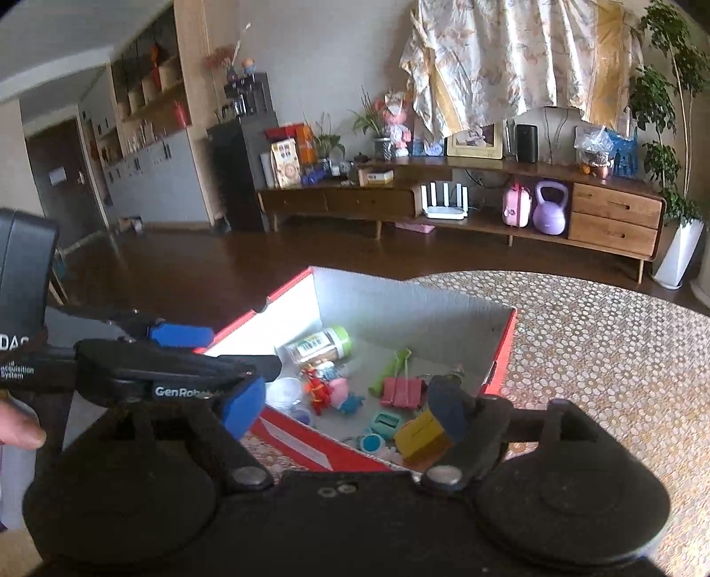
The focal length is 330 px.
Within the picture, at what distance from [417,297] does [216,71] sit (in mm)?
2859

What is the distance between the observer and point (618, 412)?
28.4 cm

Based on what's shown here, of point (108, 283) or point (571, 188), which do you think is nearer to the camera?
point (571, 188)

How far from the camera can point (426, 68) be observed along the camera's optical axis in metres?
1.457

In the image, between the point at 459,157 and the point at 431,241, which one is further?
the point at 431,241

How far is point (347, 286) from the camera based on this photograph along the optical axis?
44.6 centimetres

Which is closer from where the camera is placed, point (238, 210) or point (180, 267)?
point (180, 267)

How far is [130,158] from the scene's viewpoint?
10.026 feet

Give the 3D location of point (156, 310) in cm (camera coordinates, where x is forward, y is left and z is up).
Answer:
(179.9, 119.0, -4.8)

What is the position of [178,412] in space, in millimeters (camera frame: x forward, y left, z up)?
(79, 47, -30)

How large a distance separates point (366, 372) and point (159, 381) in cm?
31.4

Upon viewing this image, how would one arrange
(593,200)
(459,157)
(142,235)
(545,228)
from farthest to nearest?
1. (142,235)
2. (459,157)
3. (545,228)
4. (593,200)

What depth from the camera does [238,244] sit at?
2.400 meters

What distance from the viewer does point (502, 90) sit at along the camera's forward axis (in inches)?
52.12

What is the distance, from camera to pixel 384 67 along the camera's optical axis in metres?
1.664

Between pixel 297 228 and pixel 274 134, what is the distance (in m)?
0.746

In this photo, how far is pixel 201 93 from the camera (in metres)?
2.239

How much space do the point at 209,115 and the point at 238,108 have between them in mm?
470

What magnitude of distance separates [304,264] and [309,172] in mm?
743

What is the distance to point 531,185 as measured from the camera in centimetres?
144.6

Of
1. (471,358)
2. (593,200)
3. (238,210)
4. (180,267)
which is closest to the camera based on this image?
(471,358)

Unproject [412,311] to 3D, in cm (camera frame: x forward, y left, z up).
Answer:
(40.1, -7.8, -1.1)

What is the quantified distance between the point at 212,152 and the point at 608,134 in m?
2.937
